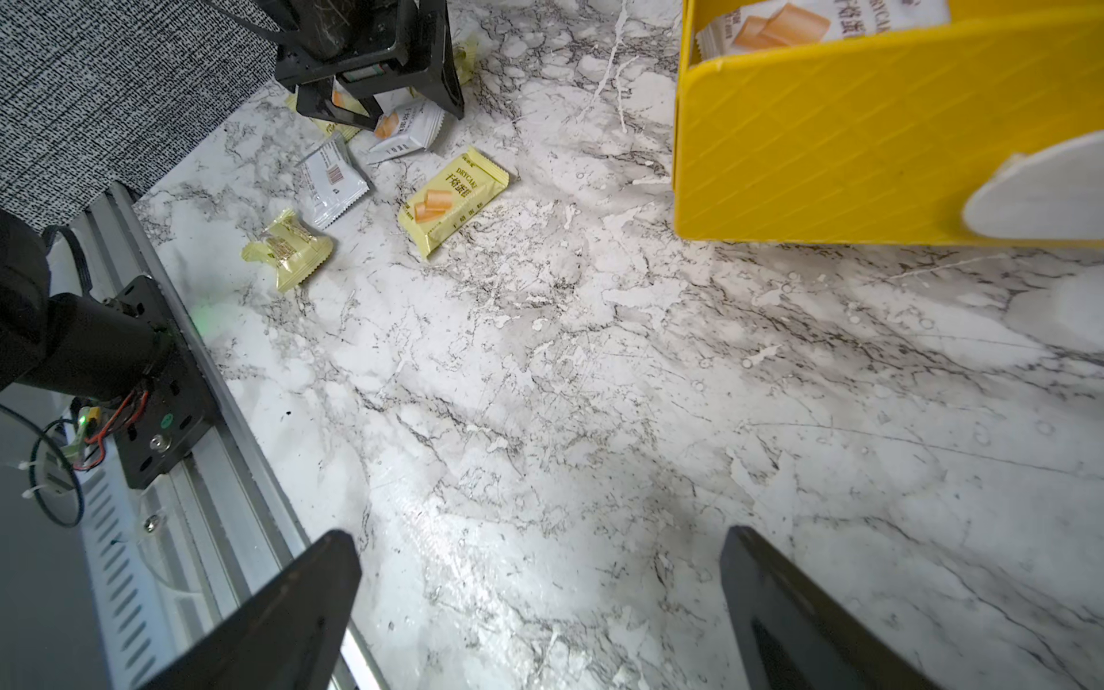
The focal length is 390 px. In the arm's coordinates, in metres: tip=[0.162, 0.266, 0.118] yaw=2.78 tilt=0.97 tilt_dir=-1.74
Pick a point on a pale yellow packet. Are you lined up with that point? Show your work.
Pale yellow packet: pixel (469, 183)
Going straight down, the gripper lands at: (597, 553)
Gap right in the image ≈ -0.082 m
Gap up in the image ≈ 0.233 m
Image right, in the arm's axes = (cos(yaw), sin(yaw)) = (cos(2.78), sin(2.78)) = (-0.935, 0.354)
Image up, in the arm's axes = (-sin(yaw), cos(yaw)) = (-0.354, -0.935)
Move = gap right × image right + gap up × image up = -0.082 × (-0.935, 0.354) + 0.233 × (-0.354, -0.935) = (-0.006, -0.247) m
New position = tip + move = (0.162, 0.266) + (-0.006, -0.247) = (0.156, 0.019) m
Length of the move = √((-0.006)² + (-0.247)²) = 0.247 m
Lined up (within 0.02 m)? 0.247 ≥ 0.02, so no
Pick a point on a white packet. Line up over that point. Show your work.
White packet: pixel (753, 25)
Going straight down, the gripper lands at: (597, 553)
Gap right in the image ≈ 0.091 m
Gap up in the image ≈ 0.187 m
Image right, in the arm's axes = (cos(yaw), sin(yaw)) = (cos(2.78), sin(2.78)) = (-0.935, 0.354)
Image up, in the arm's axes = (-sin(yaw), cos(yaw)) = (-0.354, -0.935)
Move = gap right × image right + gap up × image up = 0.091 × (-0.935, 0.354) + 0.187 × (-0.354, -0.935) = (-0.151, -0.143) m
New position = tip + move = (0.162, 0.266) + (-0.151, -0.143) = (0.011, 0.123) m
Length of the move = √((-0.151)² + (-0.143)²) = 0.208 m
Lined up already (within 0.02 m)? 0.208 ≥ 0.02, so no
